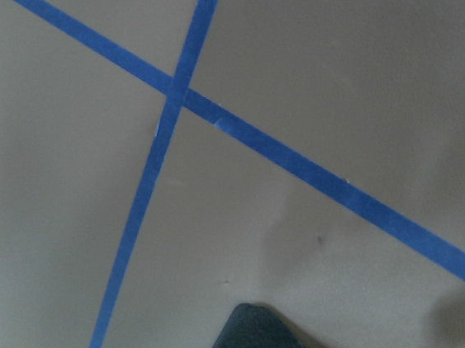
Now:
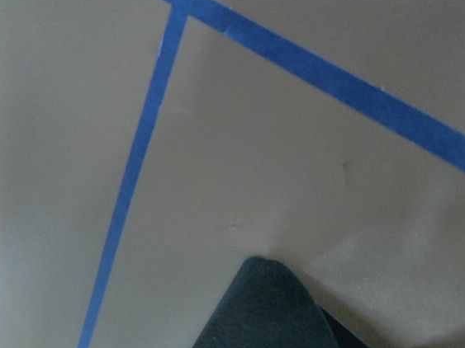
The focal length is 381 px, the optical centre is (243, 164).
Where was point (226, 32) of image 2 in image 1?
[216, 124]
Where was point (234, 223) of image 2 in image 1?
[226, 279]
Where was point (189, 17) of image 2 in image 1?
[183, 108]
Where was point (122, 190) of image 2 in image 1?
[121, 247]
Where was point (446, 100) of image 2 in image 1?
[397, 194]
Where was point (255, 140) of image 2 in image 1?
[243, 213]
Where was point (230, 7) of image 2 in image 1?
[220, 104]
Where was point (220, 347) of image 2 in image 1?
out of view
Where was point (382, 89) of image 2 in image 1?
[347, 181]
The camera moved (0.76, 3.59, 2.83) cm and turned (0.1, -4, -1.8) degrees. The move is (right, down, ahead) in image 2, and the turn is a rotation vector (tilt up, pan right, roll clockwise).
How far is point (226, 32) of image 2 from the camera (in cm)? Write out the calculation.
Match in image 1: (216, 124)
Lens distortion: small
Without the rotation = (216, 124) rotated by (-0.1, 4, 1.8) degrees = (244, 124)
Parallax in y = 124 − 32 = 92 px
Pixels from centre = 124 − 164 = -40 px
Depth = (focal length × move down − pixels from centre × move ahead) / parallax = (381 × 3.59 − (-40) × 2.83) / 92 = (1367.79 − (-113.2)) / 92 = 1480.99 / 92 = 16.1 cm
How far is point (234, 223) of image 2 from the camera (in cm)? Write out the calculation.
Match in image 1: (226, 279)
Lens distortion: small
Without the rotation = (226, 279) rotated by (-0.1, 4, 1.8) degrees = (249, 279)
Parallax in y = 279 − 223 = 56 px
Pixels from centre = 279 − 164 = 115 px
Depth = (focal length × move down − pixels from centre × move ahead) / parallax = (381 × 3.59 − 115 × 2.83) / 56 = (1367.79 − 325.45) / 56 = 1042.34 / 56 = 18.6 cm
